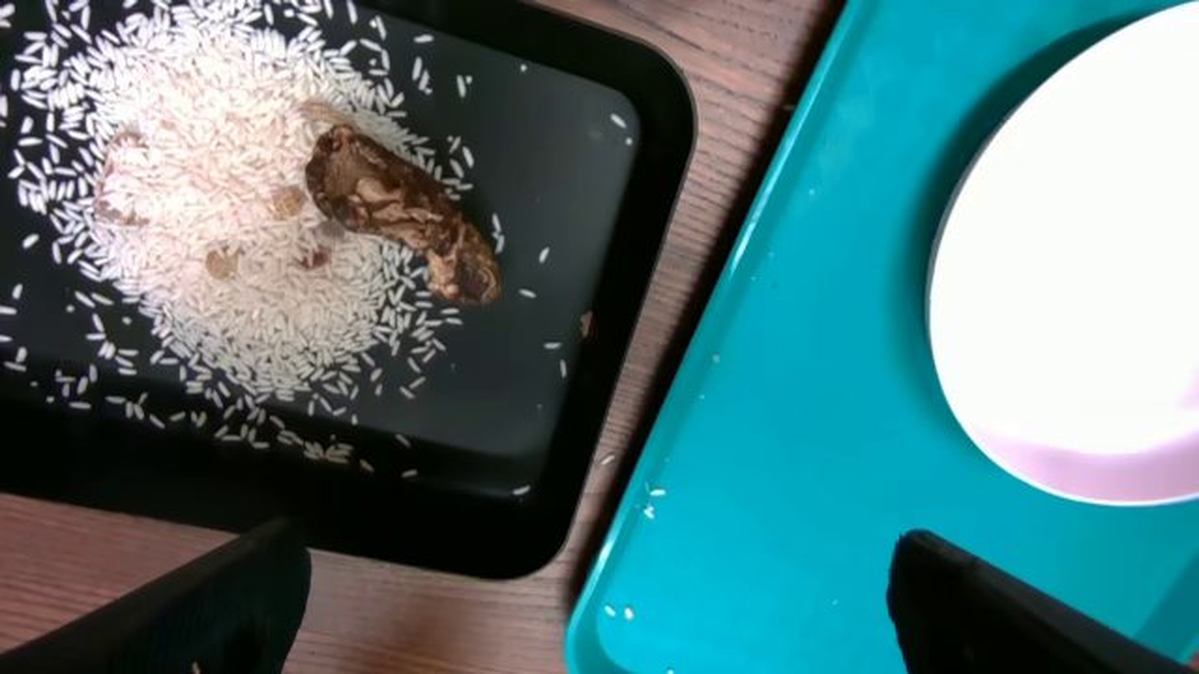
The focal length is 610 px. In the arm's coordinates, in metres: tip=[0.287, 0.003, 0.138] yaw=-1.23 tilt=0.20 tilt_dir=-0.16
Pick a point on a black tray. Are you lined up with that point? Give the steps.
Black tray: at (501, 427)
Spot straight below the gripper: (562, 324)
Gap right in the image ≈ -0.025 m
Gap up in the image ≈ -0.042 m
Image right, in the arm's axes = (cos(yaw), sin(yaw)) = (cos(-1.23), sin(-1.23)) = (0.334, -0.942)
Image up, in the arm's axes = (-sin(yaw), cos(yaw)) = (0.942, 0.334)
Move = gap right × image right + gap up × image up = -0.025 × (0.334, -0.942) + (-0.042) × (0.942, 0.334) = (-0.048, 0.010) m
Goal = tip + move = (0.287, 0.003) + (-0.048, 0.010) = (0.239, 0.013) m
Length of the move = √((-0.048)² + 0.010²) = 0.049 m
Lined up (within 0.02 m)? 0.049 ≥ 0.02, so no
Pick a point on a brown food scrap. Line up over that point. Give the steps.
Brown food scrap: at (371, 190)
Spot straight below the gripper: (562, 324)
Gap right in the image ≈ -0.059 m
Gap up in the image ≈ 0.051 m
Image right, in the arm's axes = (cos(yaw), sin(yaw)) = (cos(-1.23), sin(-1.23)) = (0.334, -0.942)
Image up, in the arm's axes = (-sin(yaw), cos(yaw)) = (0.942, 0.334)
Move = gap right × image right + gap up × image up = -0.059 × (0.334, -0.942) + 0.051 × (0.942, 0.334) = (0.028, 0.073) m
Goal = tip + move = (0.287, 0.003) + (0.028, 0.073) = (0.315, 0.076) m
Length of the move = √(0.028² + 0.073²) = 0.078 m
Lined up before the move (within 0.02 m)? 0.078 ≥ 0.02, so no
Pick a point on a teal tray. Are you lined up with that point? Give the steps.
Teal tray: at (810, 457)
Spot straight below the gripper: (562, 324)
Gap right in the image ≈ 0.106 m
Gap up in the image ≈ -0.061 m
Image right, in the arm's axes = (cos(yaw), sin(yaw)) = (cos(-1.23), sin(-1.23)) = (0.334, -0.942)
Image up, in the arm's axes = (-sin(yaw), cos(yaw)) = (0.942, 0.334)
Move = gap right × image right + gap up × image up = 0.106 × (0.334, -0.942) + (-0.061) × (0.942, 0.334) = (-0.022, -0.120) m
Goal = tip + move = (0.287, 0.003) + (-0.022, -0.120) = (0.265, -0.117) m
Length of the move = √((-0.022)² + (-0.120)²) = 0.122 m
Lined up (within 0.02 m)? 0.122 ≥ 0.02, so no
